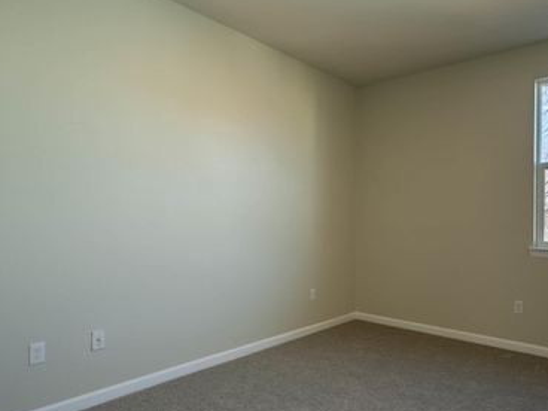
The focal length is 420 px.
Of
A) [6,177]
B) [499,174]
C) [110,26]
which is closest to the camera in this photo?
[6,177]

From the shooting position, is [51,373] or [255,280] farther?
[255,280]

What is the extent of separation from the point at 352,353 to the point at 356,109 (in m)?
2.71

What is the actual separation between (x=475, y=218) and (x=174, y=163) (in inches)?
104

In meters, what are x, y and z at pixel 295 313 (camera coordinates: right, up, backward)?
(0.23, -1.05, -3.97)

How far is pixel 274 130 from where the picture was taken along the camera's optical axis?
12.7ft

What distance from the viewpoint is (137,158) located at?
117 inches

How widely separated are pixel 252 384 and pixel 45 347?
125cm

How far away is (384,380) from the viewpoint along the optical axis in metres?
2.80

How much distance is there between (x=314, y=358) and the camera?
11.0 ft

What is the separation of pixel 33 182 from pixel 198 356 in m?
1.61

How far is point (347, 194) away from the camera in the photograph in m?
4.62

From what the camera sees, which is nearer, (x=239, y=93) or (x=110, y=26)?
(x=110, y=26)

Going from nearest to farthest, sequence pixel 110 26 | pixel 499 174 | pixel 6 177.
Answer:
pixel 6 177 < pixel 110 26 < pixel 499 174

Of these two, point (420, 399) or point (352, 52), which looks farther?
point (352, 52)

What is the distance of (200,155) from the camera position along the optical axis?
3.30 m

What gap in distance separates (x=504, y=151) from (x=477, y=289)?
128cm

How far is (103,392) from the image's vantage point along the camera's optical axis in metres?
2.69

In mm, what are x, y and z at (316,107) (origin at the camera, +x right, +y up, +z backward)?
(459, 976, -4293)

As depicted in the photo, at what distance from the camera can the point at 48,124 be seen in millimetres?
2595

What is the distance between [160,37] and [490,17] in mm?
2376

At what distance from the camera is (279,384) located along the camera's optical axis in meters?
2.81

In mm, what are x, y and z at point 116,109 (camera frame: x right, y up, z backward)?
(-968, 596, -2878)
